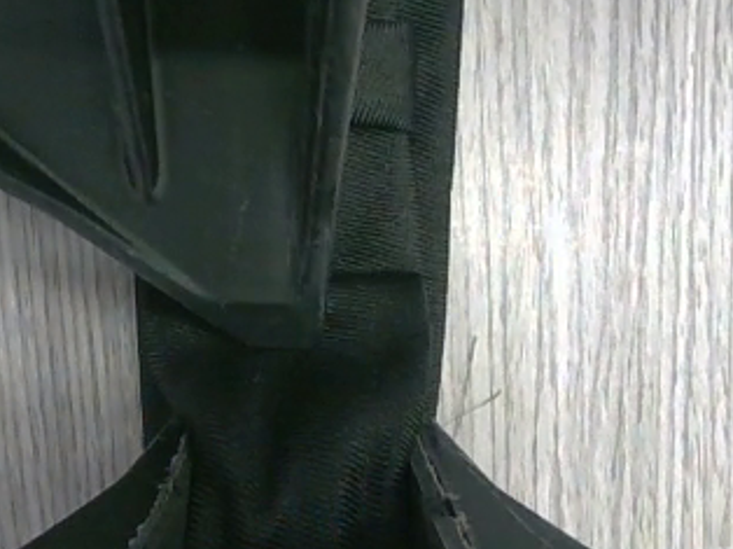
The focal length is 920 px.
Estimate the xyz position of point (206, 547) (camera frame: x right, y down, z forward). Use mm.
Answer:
(-26, 44, 145)

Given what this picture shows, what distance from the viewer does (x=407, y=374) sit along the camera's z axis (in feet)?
0.486

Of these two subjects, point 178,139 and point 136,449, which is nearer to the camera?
point 178,139

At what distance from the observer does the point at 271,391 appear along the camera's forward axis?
5.72 inches

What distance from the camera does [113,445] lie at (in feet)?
0.498

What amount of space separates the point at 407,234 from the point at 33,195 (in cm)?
6.1

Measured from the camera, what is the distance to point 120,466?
0.152 metres

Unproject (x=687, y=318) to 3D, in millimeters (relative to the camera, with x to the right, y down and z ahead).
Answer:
(55, 8, 158)

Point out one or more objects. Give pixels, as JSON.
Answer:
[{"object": "tie", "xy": [416, 33]}]

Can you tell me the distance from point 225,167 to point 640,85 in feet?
0.260

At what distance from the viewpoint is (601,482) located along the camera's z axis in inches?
6.29

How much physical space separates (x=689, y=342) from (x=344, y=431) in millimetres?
62

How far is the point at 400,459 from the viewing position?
0.149 meters

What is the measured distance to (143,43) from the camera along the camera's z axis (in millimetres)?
95

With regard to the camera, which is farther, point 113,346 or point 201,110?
point 113,346

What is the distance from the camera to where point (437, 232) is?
5.94 inches

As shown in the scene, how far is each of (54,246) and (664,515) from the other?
0.114 metres

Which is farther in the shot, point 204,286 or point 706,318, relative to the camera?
point 706,318
